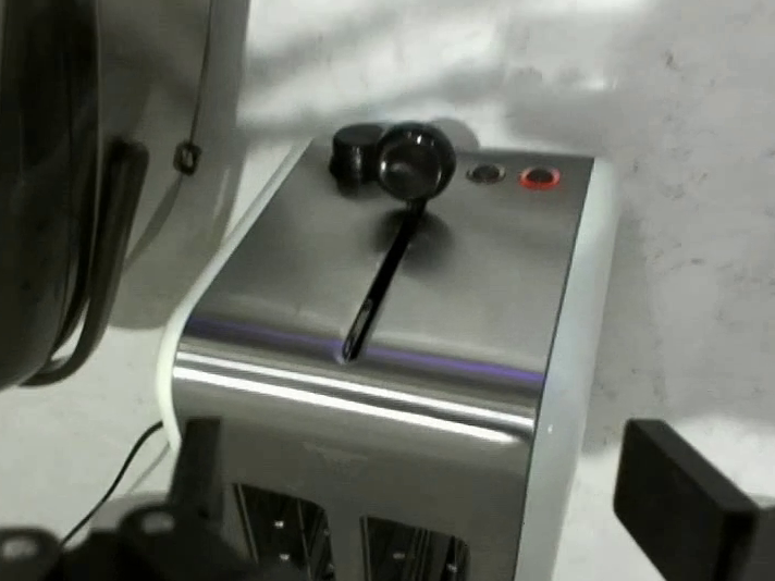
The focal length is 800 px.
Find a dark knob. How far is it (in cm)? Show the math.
Position in the image: (416, 165)
Edge pixels: (416, 123), (416, 202)
Apparent size = 202 - 123 = 79 px
Real size ≈ 3.1 cm
Distance from the camera = focal length × real size / apparent size = 800 × 3.1 / 79 = 31.4 cm
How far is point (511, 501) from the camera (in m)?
0.26
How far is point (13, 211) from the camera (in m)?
0.28
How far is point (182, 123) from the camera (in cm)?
37.8
